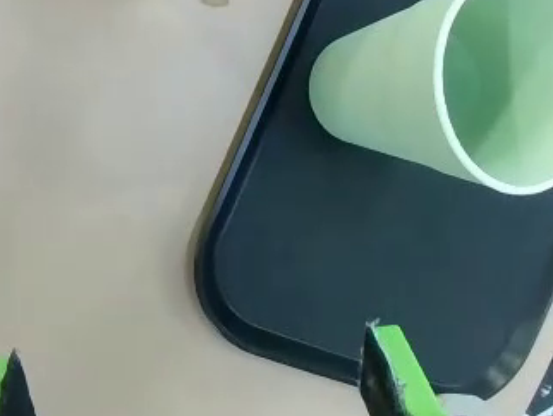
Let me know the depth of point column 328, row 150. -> 358 mm.
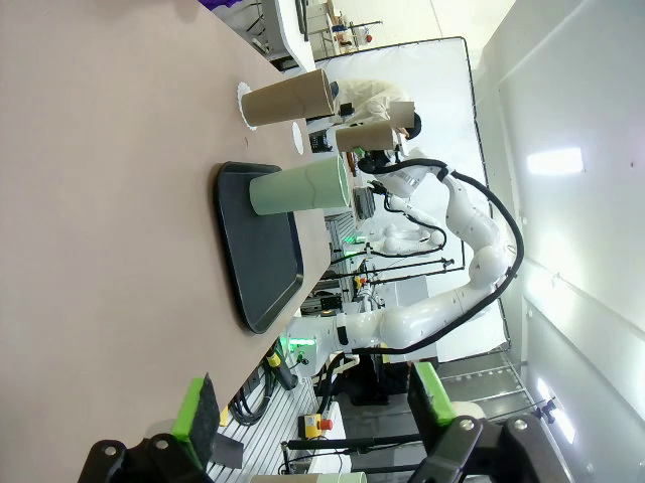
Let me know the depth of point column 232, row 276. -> 500 mm.
